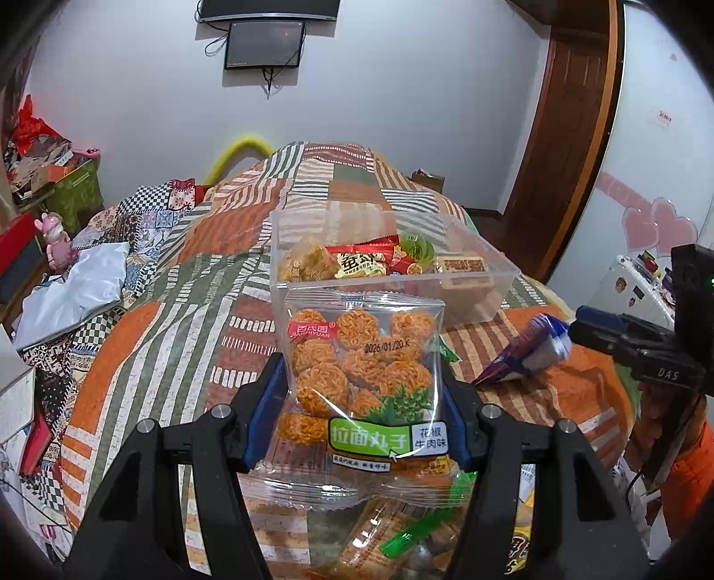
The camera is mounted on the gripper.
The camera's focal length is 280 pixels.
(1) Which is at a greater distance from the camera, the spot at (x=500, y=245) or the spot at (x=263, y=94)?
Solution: the spot at (x=500, y=245)
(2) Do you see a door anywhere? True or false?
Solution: True.
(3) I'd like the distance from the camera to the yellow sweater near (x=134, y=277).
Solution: I'd need a view that shows the yellow sweater, and this one doesn't.
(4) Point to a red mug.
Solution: I can't answer that: there isn't a red mug in the photo.
